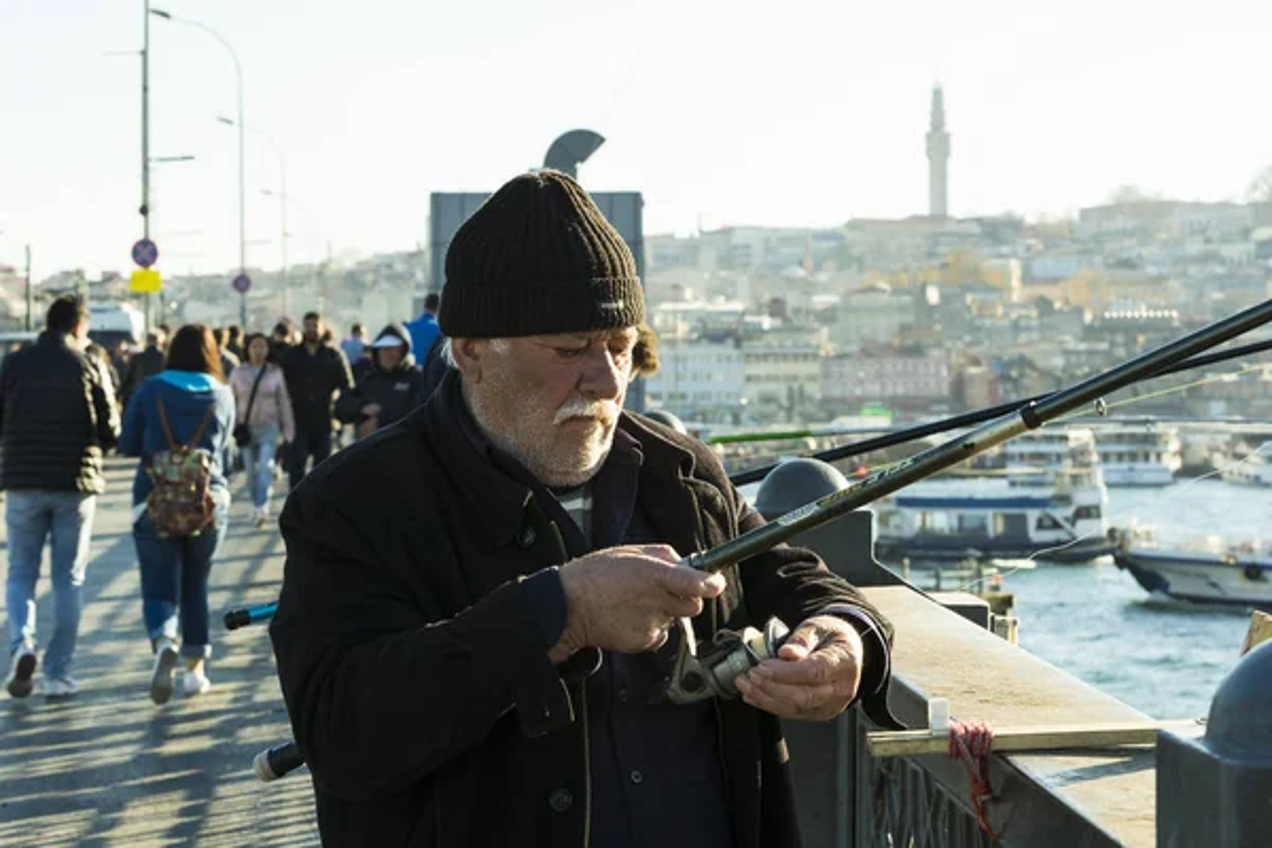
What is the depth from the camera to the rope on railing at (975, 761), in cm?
329.7
